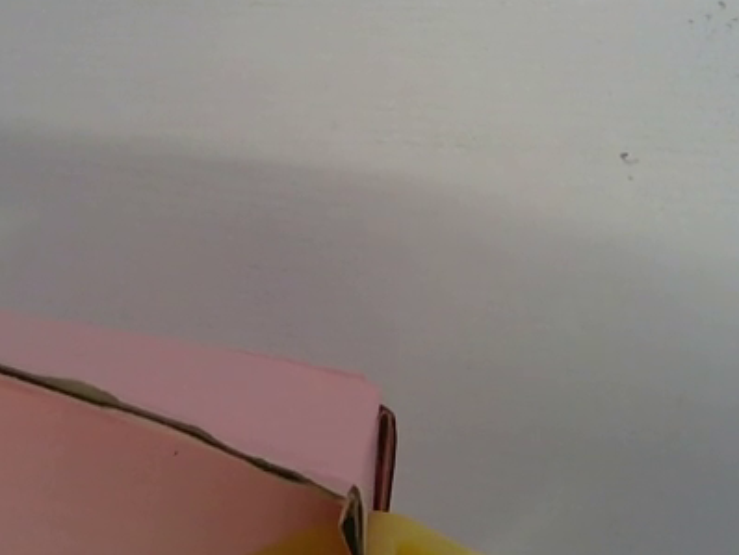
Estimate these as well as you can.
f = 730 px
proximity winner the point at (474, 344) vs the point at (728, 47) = point at (474, 344)
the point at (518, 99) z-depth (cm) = 24.1
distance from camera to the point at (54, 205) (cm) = 22.6
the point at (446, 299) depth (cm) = 21.5
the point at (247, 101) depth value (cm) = 24.1
